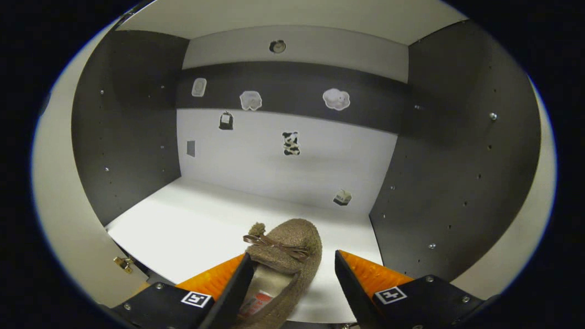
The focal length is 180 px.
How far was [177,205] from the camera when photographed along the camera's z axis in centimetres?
30.4

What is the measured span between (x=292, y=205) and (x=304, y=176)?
3.08 inches

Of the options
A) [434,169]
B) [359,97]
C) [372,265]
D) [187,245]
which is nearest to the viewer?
[372,265]

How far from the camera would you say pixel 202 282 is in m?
0.08

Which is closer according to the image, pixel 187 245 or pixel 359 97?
pixel 187 245

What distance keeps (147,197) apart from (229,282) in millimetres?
358

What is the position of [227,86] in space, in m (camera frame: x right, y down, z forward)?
(-0.131, -0.182, 0.309)

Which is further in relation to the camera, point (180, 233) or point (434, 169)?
point (180, 233)

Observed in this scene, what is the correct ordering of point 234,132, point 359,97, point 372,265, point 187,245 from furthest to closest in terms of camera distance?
1. point 234,132
2. point 359,97
3. point 187,245
4. point 372,265

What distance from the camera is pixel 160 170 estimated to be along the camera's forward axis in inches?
13.04

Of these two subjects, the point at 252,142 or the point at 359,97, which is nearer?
the point at 359,97

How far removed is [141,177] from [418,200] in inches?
19.32

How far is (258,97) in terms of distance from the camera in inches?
12.22

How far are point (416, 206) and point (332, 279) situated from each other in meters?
0.16

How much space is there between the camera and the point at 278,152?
345 millimetres

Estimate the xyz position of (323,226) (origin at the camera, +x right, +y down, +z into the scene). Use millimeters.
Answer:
(59, 133, 311)

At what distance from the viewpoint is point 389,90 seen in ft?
0.86

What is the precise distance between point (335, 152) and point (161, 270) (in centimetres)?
37.1

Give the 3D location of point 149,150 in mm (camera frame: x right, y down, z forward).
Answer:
(-308, -39, 284)

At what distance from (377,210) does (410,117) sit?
0.21 meters

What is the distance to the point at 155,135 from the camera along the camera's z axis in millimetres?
295

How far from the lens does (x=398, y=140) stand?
11.23 inches

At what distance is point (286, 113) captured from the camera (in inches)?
12.40
